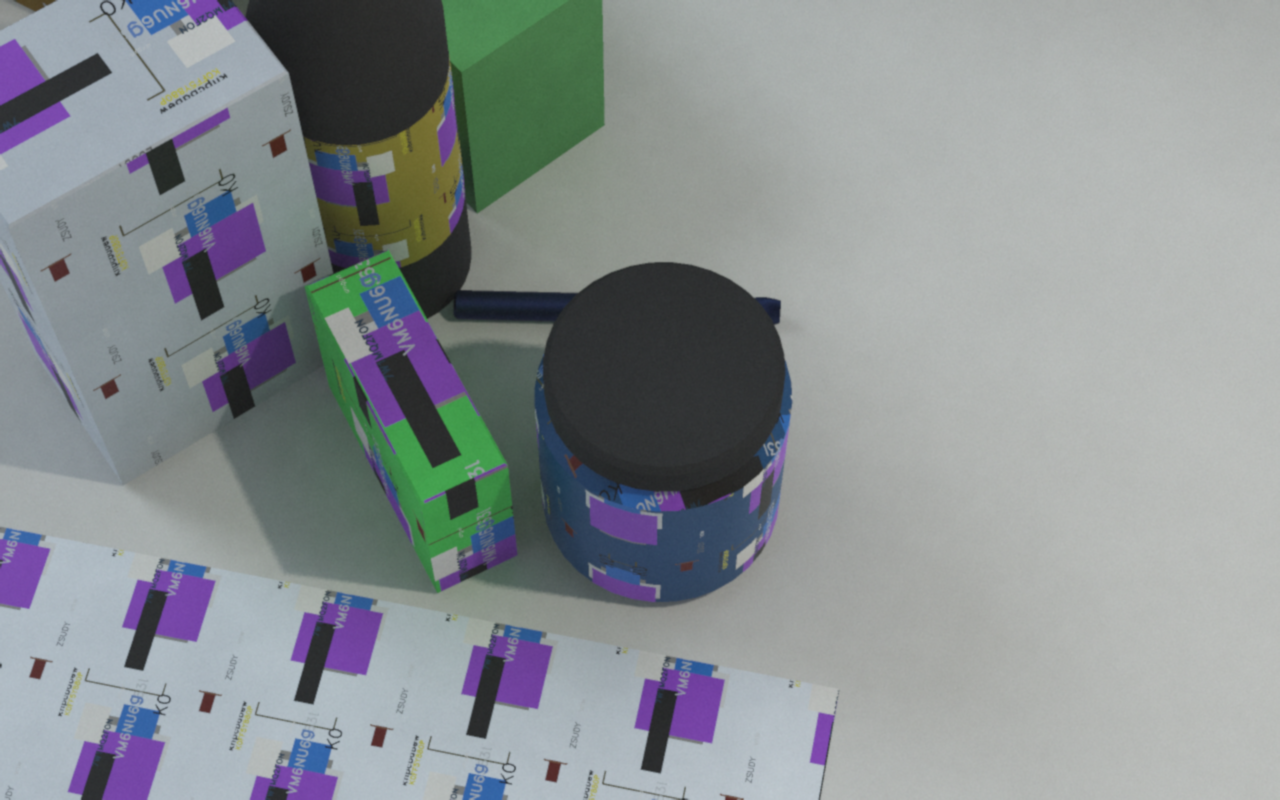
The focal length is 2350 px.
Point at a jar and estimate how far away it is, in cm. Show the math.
Position in the image: (662, 430)
Endpoints: (537, 432), (787, 432)
Apparent span = 787 - 537 = 250 px
Real span ≈ 7.6 cm
Depth = focal length · real span / apparent span = 2350 · 7.6 / 250 = 71.4 cm
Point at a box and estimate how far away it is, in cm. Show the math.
Position in the image: (414, 420)
Endpoints: (337, 272), (492, 566)
Apparent span = √((492 - 337)² + (566 - 272)²) = 332 px
Real span ≈ 10.8 cm
Depth = focal length · real span / apparent span = 2350 · 10.8 / 332 = 76.4 cm
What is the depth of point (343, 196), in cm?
74.0
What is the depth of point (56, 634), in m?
0.763
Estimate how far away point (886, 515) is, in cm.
78.4
